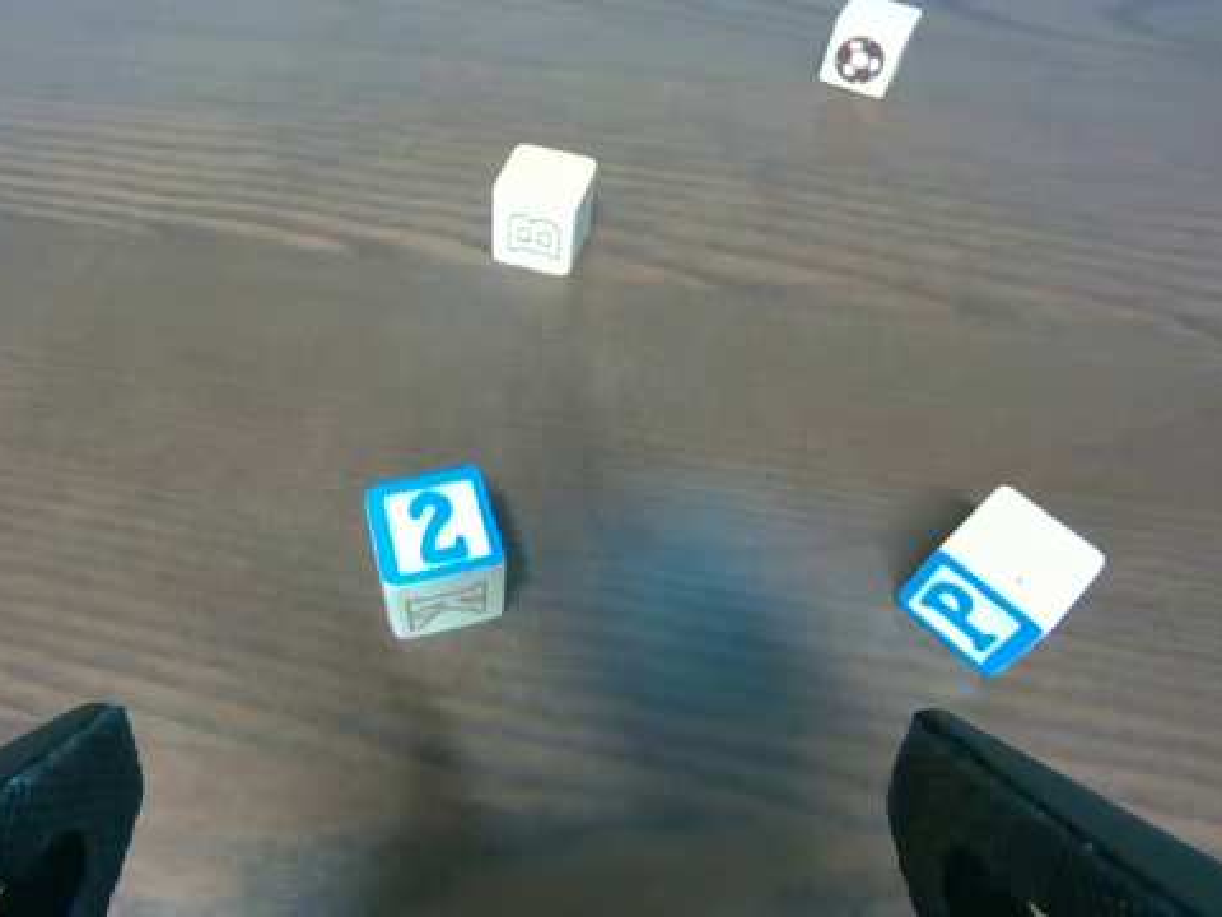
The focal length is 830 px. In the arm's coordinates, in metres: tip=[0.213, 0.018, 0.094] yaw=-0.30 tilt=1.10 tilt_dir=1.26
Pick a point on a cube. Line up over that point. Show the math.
Cube: at (1014, 569)
Going straight down, the gripper lands at: (486, 909)
Gap right in the picture ≈ 0.127 m
Gap up in the picture ≈ 0.070 m
Picture right, in the arm's axes = (cos(yaw), sin(yaw)) = (cos(-0.30), sin(-0.30)) = (0.955, -0.296)
Picture up, in the arm's axes = (-sin(yaw), cos(yaw)) = (0.296, 0.955)
Move = gap right * picture right + gap up * picture up = 0.127 * (0.955, -0.296) + 0.070 * (0.296, 0.955) = (0.142, 0.029) m
Goal = tip + move = (0.213, 0.018) + (0.142, 0.029) = (0.355, 0.047) m
Distance to move = sqrt(0.142^2 + 0.029^2) = 0.145 m
Already lined up (within 0.02 m)? 0.145 >= 0.02, so no
